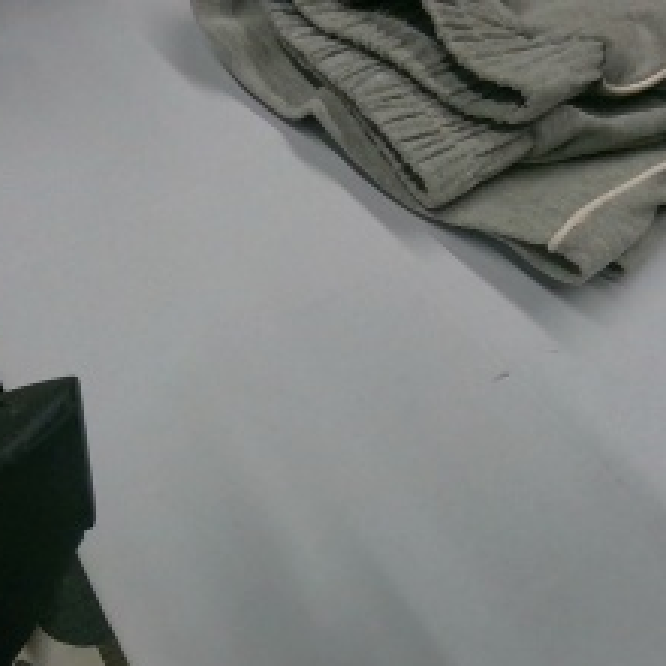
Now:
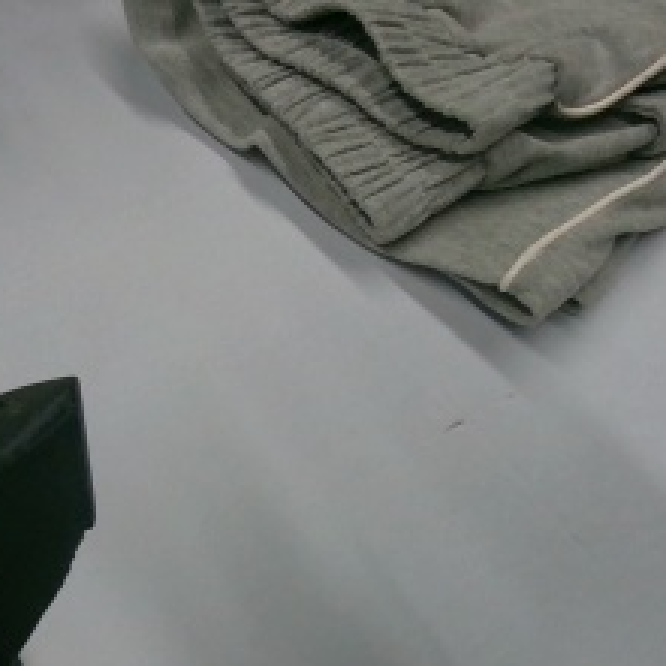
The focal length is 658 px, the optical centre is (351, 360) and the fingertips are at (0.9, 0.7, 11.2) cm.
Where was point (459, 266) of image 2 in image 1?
[507, 228]
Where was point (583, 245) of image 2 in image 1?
[628, 211]
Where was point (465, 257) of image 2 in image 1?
[514, 220]
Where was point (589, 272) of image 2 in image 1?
[633, 237]
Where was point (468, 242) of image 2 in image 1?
[516, 207]
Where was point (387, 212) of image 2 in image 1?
[439, 175]
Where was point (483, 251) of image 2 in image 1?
[531, 215]
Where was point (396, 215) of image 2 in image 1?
[448, 179]
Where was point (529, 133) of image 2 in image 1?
[577, 107]
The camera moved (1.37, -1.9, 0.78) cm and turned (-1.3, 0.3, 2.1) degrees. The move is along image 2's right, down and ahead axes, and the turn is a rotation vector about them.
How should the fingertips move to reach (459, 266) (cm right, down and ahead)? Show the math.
In image 1: (507, 228)
Lens distortion: small
Without the rotation = (507, 228) rotated by (1.3, -0.3, -2.1) degrees = (499, 207)
Disparity in y = 207 - 266 = -59 px
Pixels from centre = 207 - 360 = -153 px
Depth = (focal length × move down - pixels from centre × move ahead) / disparity = (658 × (-1.9) - (-153) × 0.78) / (-59) = (-1250.2 - (-119.34)) / (-59) = -1130.86 / (-59) = 19.2 cm
Right of the camera = (x - centre x) × depth / focal length = (459 - 351) × 19.2 / 658 = 3.2 cm
Down from the camera = (y - centre y) × depth / focal length = (266 - 360) × 19.2 / 658 = -2.7 cm
From the fingertips = (right, down, depth) - fingertips = (3.2, -2.7, 19.2) - (0.9, 0.7, 11.2) = (2.3, -3.4, 8.0) cm
If I closed now, would that point be between the fingertips? no
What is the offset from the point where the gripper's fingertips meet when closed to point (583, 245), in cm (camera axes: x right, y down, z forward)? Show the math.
In image 1: (628, 211)
Lens distortion: small
Without the rotation = (628, 211) rotated by (1.3, -0.3, -2.1) degrees = (620, 186)
Disparity in y = 186 - 245 = -59 px
Pixels from centre = 186 - 360 = -174 px
Depth = (focal length × move down - pixels from centre × move ahead) / disparity = (658 × (-1.9) - (-174) × 0.78) / (-59) = (-1250.2 - (-135.72)) / (-59) = -1114.48 / (-59) = 18.9 cm
Right of the camera = (x - centre x) × depth / focal length = (583 - 351) × 18.9 / 658 = 6.7 cm
Down from the camera = (y - centre y) × depth / focal length = (245 - 360) × 18.9 / 658 = -3.3 cm
From the fingertips = (right, down, depth) - fingertips = (6.7, -3.3, 18.9) - (0.9, 0.7, 11.2) = (5.8, -4.0, 7.7) cm
If I closed now, would that point be between the fingertips? no
